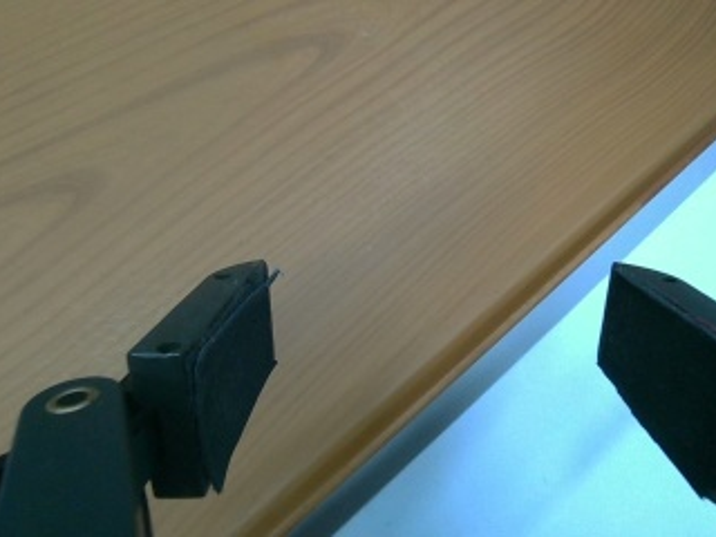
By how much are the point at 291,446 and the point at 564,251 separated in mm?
100

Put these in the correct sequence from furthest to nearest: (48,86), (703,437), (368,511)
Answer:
(48,86) > (368,511) > (703,437)

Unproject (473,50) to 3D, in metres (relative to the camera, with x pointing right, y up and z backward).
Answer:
(0.044, 0.083, -0.182)

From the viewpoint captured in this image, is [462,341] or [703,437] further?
[462,341]

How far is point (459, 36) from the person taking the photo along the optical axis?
18.4cm

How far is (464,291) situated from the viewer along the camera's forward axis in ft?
0.47

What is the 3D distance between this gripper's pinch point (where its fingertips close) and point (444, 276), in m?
0.04

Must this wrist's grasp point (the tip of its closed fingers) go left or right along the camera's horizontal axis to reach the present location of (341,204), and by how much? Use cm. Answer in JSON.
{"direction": "left", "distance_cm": 2.3}

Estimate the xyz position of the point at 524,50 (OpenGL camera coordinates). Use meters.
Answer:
(0.064, 0.084, -0.182)

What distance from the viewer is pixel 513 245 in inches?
5.91

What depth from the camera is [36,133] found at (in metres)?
0.17

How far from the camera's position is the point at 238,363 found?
0.08 m

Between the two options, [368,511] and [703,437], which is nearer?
[703,437]

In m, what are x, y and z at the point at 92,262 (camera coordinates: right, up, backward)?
(-0.079, 0.002, -0.150)

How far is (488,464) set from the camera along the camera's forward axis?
127 millimetres

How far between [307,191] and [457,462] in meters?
0.09

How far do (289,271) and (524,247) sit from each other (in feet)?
0.24

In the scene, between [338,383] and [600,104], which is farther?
[600,104]

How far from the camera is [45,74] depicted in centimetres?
17.8

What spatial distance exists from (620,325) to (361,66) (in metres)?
0.13

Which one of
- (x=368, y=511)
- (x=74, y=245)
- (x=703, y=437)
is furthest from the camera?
(x=74, y=245)

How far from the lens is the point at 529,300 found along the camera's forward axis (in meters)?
0.13

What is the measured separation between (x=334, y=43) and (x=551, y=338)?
132 millimetres

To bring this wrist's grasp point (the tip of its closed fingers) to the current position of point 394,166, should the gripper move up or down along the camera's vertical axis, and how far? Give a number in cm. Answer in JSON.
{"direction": "up", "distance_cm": 4.0}

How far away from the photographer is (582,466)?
12.6 cm

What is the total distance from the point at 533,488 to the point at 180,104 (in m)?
0.17

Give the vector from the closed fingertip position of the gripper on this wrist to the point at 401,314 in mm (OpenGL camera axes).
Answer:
(-5, -7, -30)
